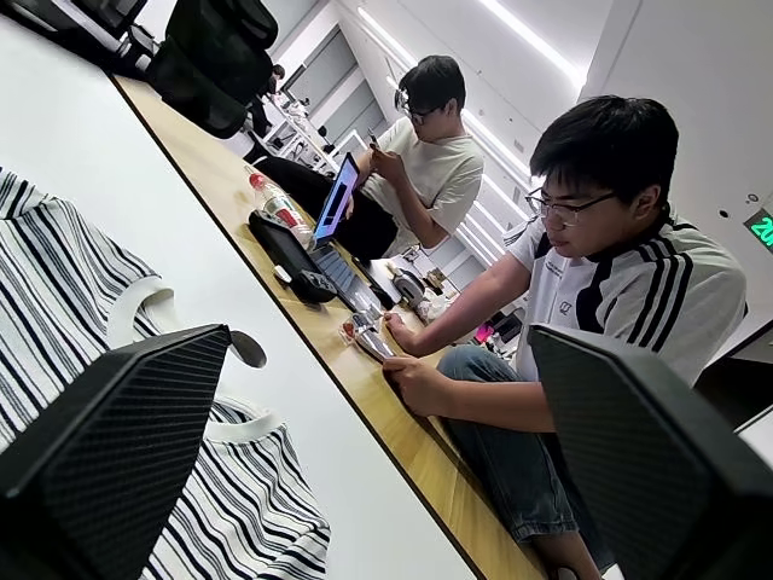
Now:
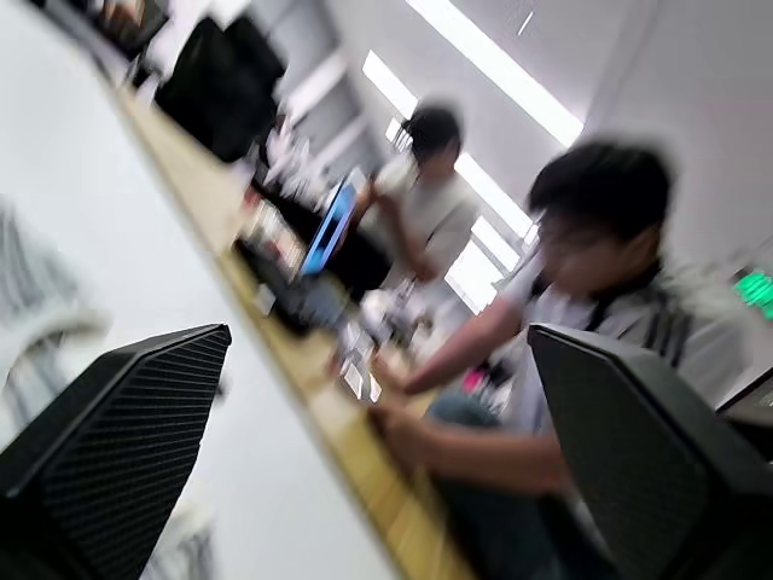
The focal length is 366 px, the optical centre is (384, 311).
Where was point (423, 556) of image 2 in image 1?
[438, 487]
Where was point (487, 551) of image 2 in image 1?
[497, 484]
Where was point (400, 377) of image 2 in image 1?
[413, 332]
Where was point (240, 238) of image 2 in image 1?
[253, 215]
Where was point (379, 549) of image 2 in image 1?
[400, 479]
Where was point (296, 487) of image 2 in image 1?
[326, 430]
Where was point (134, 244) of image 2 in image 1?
[164, 230]
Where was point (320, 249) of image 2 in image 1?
[328, 219]
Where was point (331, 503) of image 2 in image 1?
[357, 443]
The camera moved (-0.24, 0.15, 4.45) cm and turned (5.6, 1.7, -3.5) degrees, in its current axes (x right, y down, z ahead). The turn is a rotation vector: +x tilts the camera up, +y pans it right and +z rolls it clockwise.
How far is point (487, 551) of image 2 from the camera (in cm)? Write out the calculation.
Match in image 1: (497, 484)
Lens distortion: small
Corrected for the turn = (497, 484) rotated by (-5.6, -1.7, 3.5) degrees = (479, 535)
Disparity in y = 535 - 551 = -16 px
Pixels from centre = 535 - 311 = 224 px
Depth = (focal length * move down - pixels from centre * move ahead) / disparity = (366 * 0.15 - 224 * 4.45) / (-16) = (54.9 - 996.8) / (-16) = -941.9 / (-16) = 58.9 cm
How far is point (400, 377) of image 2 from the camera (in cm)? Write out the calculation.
Match in image 1: (413, 332)
Lens distortion: small
Corrected for the turn = (413, 332) rotated by (-5.6, -1.7, 3.5) degrees = (400, 370)
Disparity in y = 370 - 377 = -7 px, too small to triangulate
Depth by eye: about 93.1 cm
